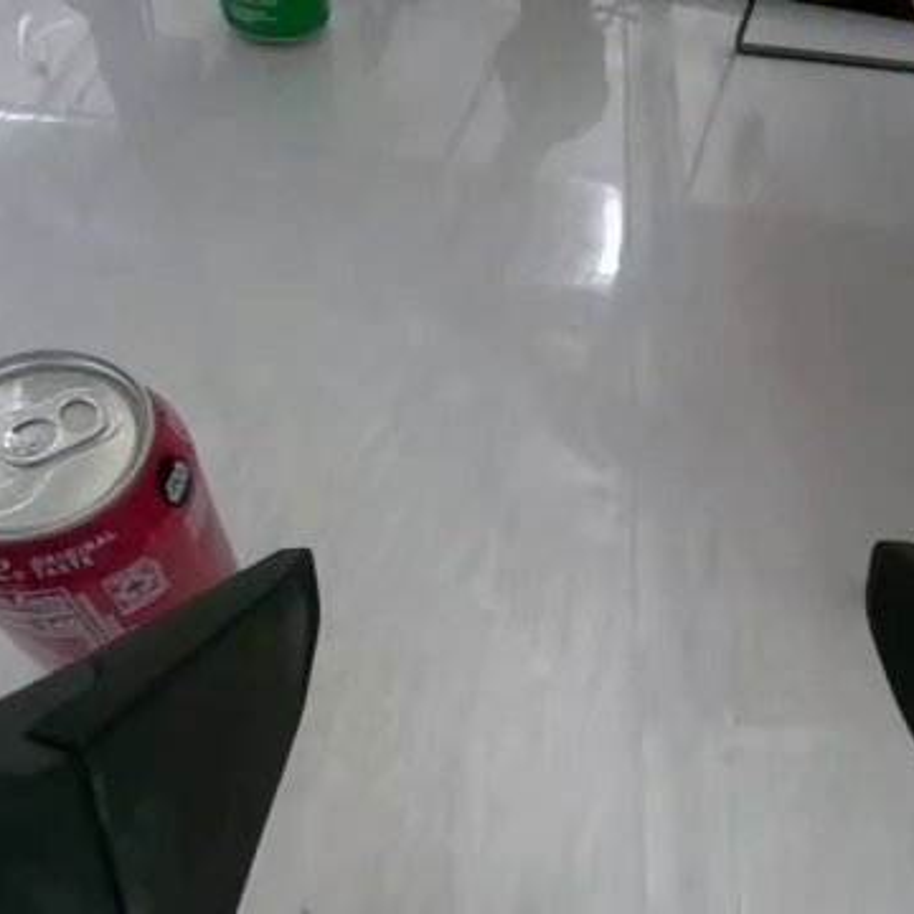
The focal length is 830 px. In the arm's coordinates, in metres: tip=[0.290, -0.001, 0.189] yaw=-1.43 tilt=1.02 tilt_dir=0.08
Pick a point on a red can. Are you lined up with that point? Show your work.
Red can: at (52, 519)
Spot straight below the gripper: (485, 889)
Offset right in the picture ~ -0.108 m
Offset up in the picture ~ 0.050 m
Picture right, in the arm's axes = (cos(yaw), sin(yaw)) = (cos(-1.43), sin(-1.43)) = (0.140, -0.990)
Picture up, in the arm's axes = (-sin(yaw), cos(yaw)) = (0.990, 0.140)
Move = offset right * picture right + offset up * picture up = -0.108 * (0.140, -0.990) + 0.050 * (0.990, 0.140) = (0.034, 0.114) m
Goal = tip + move = (0.290, -0.001) + (0.034, 0.114) = (0.324, 0.113) m
Length of the move = sqrt(0.034**2 + 0.114**2) = 0.119 m
Lined up (within 0.02 m)? 0.119 >= 0.02, so no
